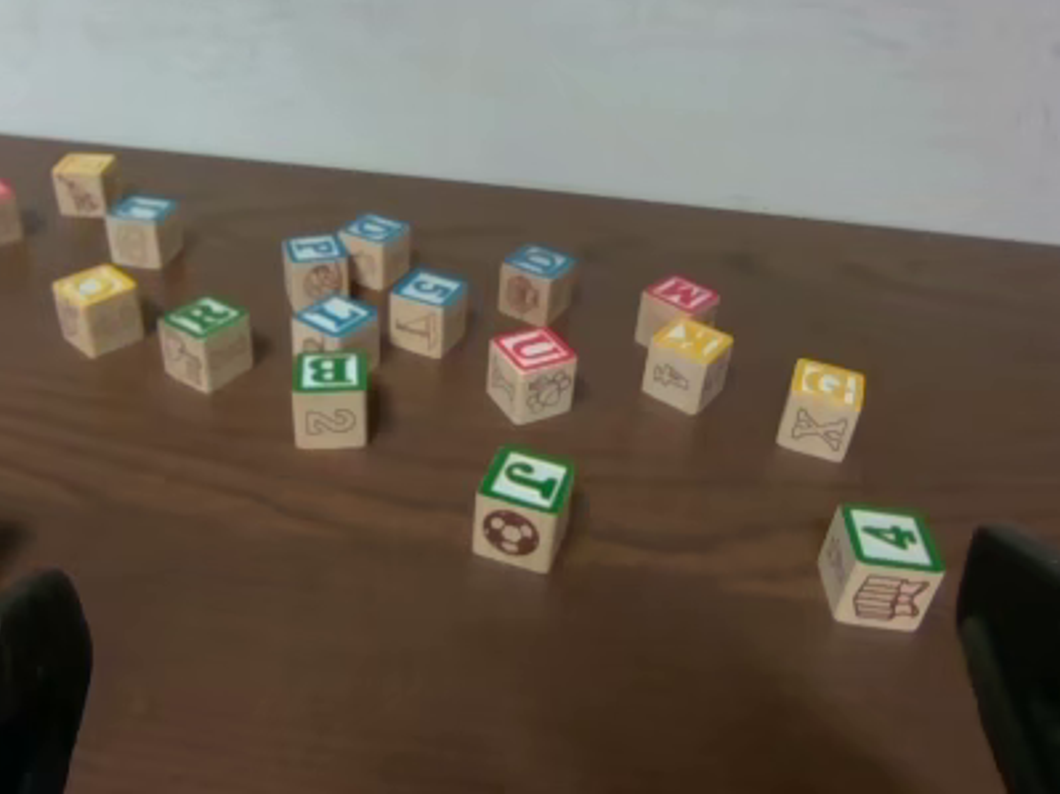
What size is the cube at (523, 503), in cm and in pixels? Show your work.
Actual size ≈ 4.2 cm
Edges: (508, 565), (536, 454)
Apparent size = √((536 − 508)² + (565 − 454)²) = 114 px
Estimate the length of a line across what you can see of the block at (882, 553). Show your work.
Actual size ≈ 4.0 cm
Edges: (874, 624), (887, 511)
Apparent size = √((887 − 874)² + (624 − 511)²) = 114 px
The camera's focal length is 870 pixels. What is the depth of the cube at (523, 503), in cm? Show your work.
Distance = focal length × actual size ÷ apparent size = 870 × 4.2 ÷ 114 = 32.1 cm
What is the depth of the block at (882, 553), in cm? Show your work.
Distance = focal length × actual size ÷ apparent size = 870 × 4.0 ÷ 114 = 30.5 cm
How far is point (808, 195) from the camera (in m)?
0.607
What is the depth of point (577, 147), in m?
0.608
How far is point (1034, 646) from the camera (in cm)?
7.7
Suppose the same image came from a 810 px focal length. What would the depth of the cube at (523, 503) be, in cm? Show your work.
Distance = focal length × actual size ÷ apparent size = 810 × 4.2 ÷ 114 = 29.8 cm
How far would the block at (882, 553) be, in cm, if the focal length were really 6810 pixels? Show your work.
Distance = focal length × actual size ÷ apparent size = 6810 × 4.0 ÷ 114 = 238.9 cm
